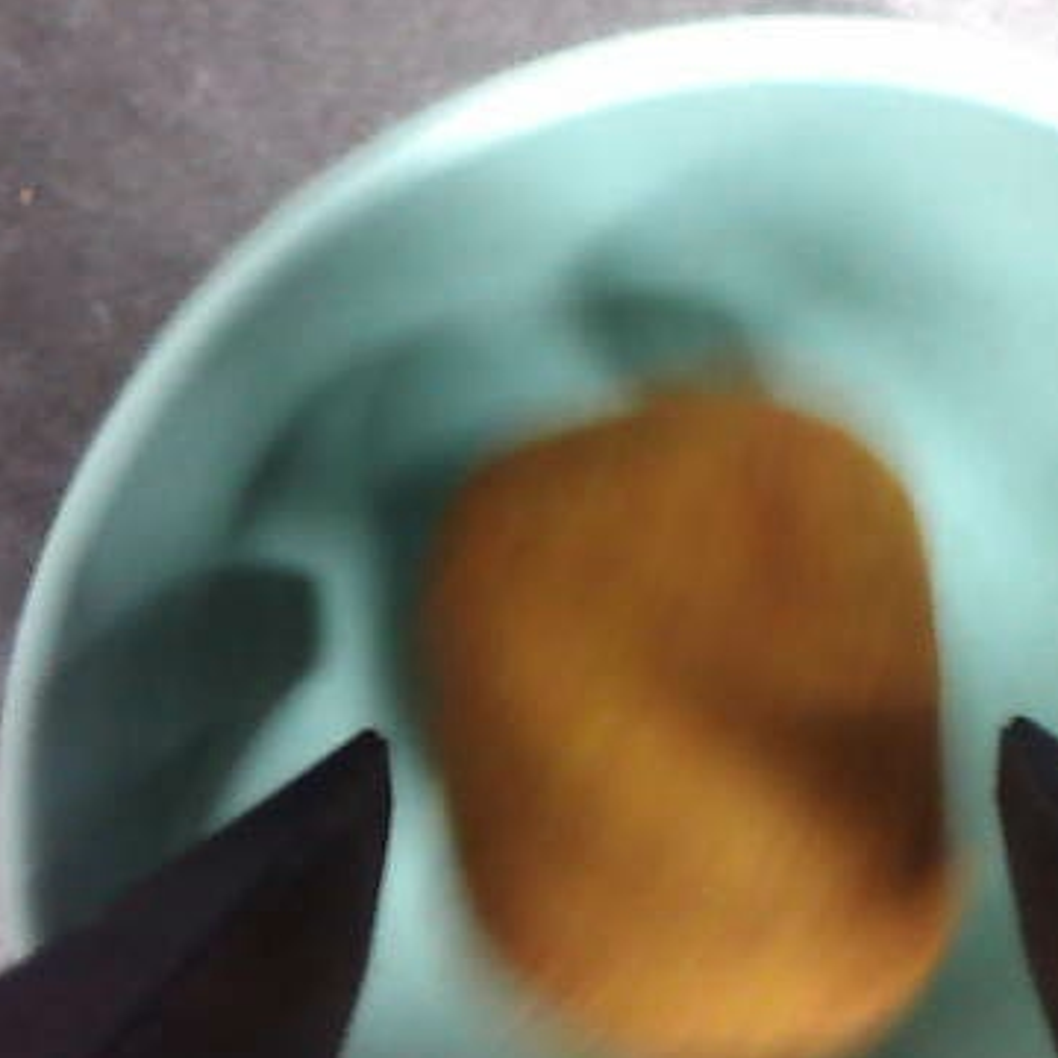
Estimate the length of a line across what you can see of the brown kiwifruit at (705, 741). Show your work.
True size ≈ 4.3 cm
Edge pixels: (438, 771), (937, 716)
Size in pixels = √((937 − 438)² + (771 − 716)²) = 502 px
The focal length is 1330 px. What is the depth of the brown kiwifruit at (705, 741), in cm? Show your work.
Depth = focal length × true size / size in pixels = 1330 × 4.3 / 502 = 11.4 cm
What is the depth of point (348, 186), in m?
0.100
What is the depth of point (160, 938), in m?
0.086
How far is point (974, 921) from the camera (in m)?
0.147
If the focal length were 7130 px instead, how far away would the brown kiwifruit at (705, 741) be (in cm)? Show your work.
Depth = focal length × true size / size in pixels = 7130 × 4.3 / 502 = 61.1 cm
